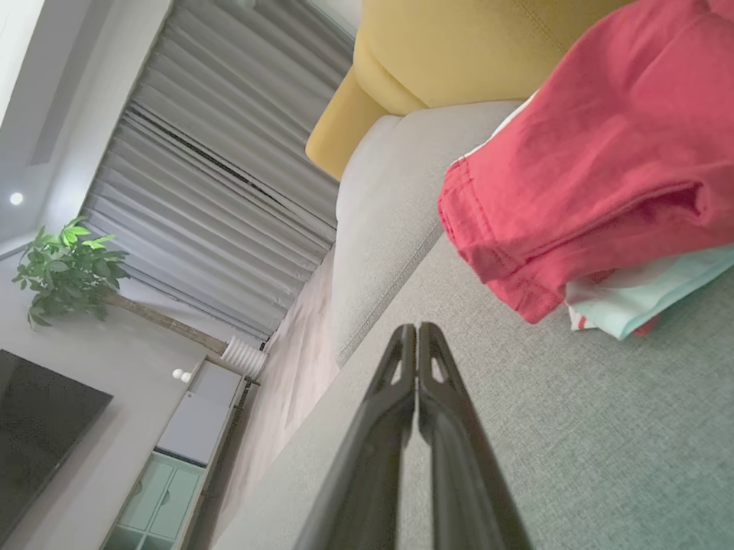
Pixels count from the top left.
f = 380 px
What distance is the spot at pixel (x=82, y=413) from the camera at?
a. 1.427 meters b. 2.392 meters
b
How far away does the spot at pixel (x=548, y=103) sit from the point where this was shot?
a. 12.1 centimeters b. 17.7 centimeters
b
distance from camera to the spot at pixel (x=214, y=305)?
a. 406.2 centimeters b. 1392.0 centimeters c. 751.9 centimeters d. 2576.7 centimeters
a
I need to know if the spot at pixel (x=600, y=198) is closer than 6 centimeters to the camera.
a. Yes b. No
b
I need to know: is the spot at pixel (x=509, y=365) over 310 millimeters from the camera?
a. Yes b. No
b
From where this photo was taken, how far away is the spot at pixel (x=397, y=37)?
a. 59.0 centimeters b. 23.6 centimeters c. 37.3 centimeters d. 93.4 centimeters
d
